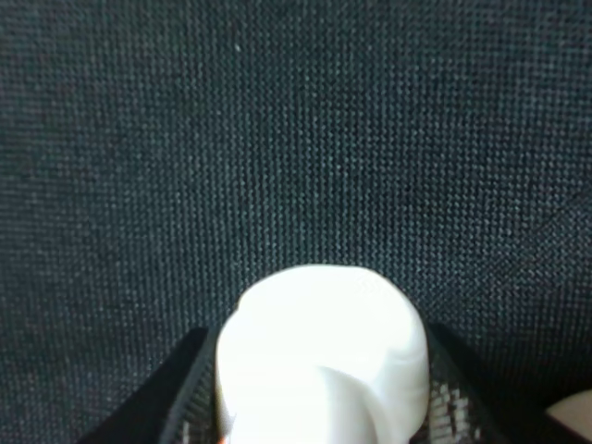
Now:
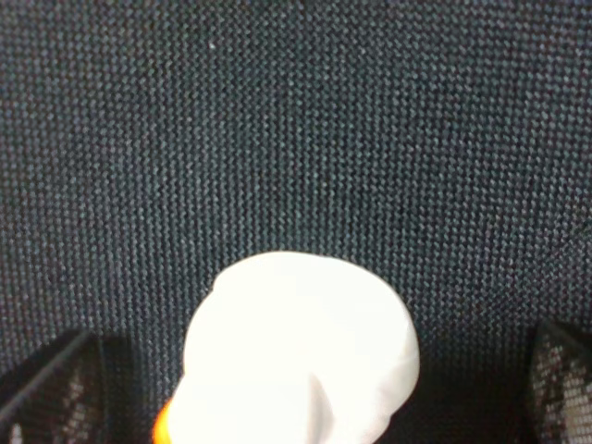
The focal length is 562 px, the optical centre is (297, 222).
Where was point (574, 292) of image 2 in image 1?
[567, 258]
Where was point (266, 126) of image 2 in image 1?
[286, 116]
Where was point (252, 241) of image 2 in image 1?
[276, 220]
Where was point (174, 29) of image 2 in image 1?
[204, 34]
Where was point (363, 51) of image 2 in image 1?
[369, 48]
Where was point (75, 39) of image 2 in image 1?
[119, 46]
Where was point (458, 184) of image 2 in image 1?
[458, 163]
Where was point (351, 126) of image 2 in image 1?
[361, 114]
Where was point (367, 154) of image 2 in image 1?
[376, 139]
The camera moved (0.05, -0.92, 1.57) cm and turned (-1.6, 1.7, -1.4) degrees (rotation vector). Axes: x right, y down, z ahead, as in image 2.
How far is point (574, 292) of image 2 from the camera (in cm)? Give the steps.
Match in image 1: (567, 258)
Lens distortion: small
Corrected for the turn = (567, 258) rotated by (1.6, -1.7, 1.4) degrees = (546, 248)
Parallax in y = 248 − 292 = -44 px
Pixels from centre = 248 − 222 = 26 px
Depth = (focal length × move down − pixels from centre × move ahead) / parallax = (562 × (-0.92) − 26 × 1.57) / (-44) = (-517.04 − 40.82) / (-44) = -557.86 / (-44) = 12.7 cm
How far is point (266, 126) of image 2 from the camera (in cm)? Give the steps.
Match in image 1: (286, 116)
Lens distortion: small
Corrected for the turn = (286, 116) rotated by (1.6, -1.7, 1.4) degrees = (272, 99)
Parallax in y = 99 − 126 = -27 px
Pixels from centre = 99 − 222 = -123 px
Depth = (focal length × move down − pixels from centre × move ahead) / parallax = (562 × (-0.92) − (-123) × 1.57) / (-27) = (-517.04 − (-193.11)) / (-27) = -323.93 / (-27) = 12.0 cm
